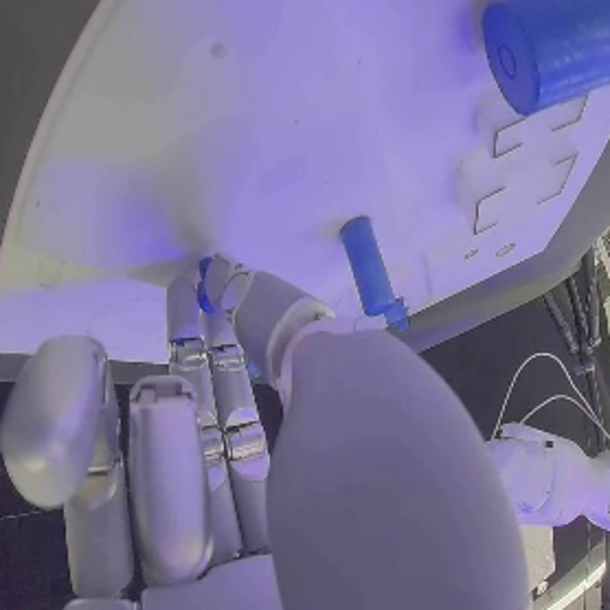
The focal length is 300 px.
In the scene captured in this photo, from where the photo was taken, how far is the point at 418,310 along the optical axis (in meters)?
0.375

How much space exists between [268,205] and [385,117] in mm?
59

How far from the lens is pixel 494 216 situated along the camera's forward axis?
0.520ft

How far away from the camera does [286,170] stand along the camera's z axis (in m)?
0.121

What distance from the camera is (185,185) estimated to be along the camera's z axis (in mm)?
108

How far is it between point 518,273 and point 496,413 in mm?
415

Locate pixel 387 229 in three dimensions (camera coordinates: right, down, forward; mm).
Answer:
(51, -39, 182)

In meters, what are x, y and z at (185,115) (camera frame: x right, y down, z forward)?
(-0.037, -0.050, 0.086)

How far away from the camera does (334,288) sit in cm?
23.2

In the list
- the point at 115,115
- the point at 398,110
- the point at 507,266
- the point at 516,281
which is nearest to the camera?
the point at 115,115

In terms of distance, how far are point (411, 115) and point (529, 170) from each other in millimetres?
79

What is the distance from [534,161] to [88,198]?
8.06 inches

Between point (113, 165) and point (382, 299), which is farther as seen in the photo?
point (382, 299)

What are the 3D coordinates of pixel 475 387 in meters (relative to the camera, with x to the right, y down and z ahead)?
(0.440, 0.154, 0.678)

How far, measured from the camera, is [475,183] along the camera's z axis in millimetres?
141

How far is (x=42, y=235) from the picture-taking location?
92mm

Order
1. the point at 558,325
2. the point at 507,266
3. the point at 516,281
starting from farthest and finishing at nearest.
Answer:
the point at 558,325, the point at 516,281, the point at 507,266

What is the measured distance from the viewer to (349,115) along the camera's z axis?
0.351ft

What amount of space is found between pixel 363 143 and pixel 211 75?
65mm

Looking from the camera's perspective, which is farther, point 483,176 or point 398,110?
point 483,176

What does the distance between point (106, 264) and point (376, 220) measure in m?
0.145

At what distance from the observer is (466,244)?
22.6 cm

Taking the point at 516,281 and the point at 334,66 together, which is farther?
the point at 516,281
